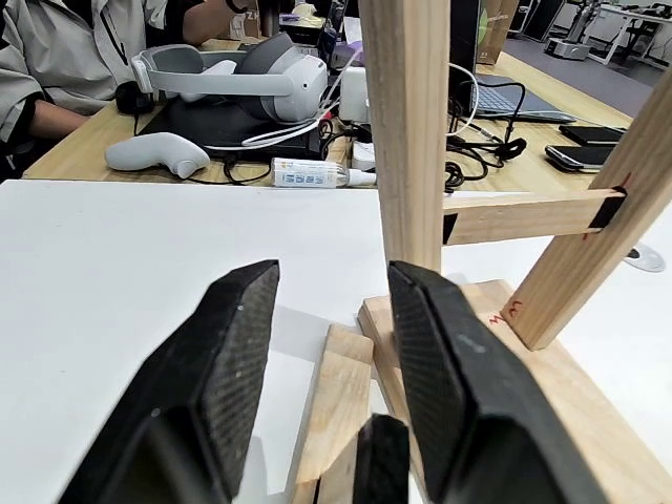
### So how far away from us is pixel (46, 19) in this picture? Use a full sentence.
Judging by eye, pixel (46, 19) is 66.3 cm from the camera.

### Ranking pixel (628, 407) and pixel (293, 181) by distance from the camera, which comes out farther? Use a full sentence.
Between pixel (628, 407) and pixel (293, 181), the object deeper in the scene is pixel (293, 181).

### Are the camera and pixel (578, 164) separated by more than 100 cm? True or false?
false

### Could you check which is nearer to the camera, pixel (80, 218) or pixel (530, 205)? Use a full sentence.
Of pixel (80, 218) and pixel (530, 205), the camera is closer to pixel (530, 205).

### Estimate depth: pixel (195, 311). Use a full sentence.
Looking through the camera, pixel (195, 311) is about 7.0 cm away.

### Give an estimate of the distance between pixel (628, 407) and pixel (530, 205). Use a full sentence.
Taking depth into account, pixel (628, 407) and pixel (530, 205) are 19.3 cm apart.

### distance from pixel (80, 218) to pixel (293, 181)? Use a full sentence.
Pixel (80, 218) and pixel (293, 181) sit about 23.5 cm from each other.

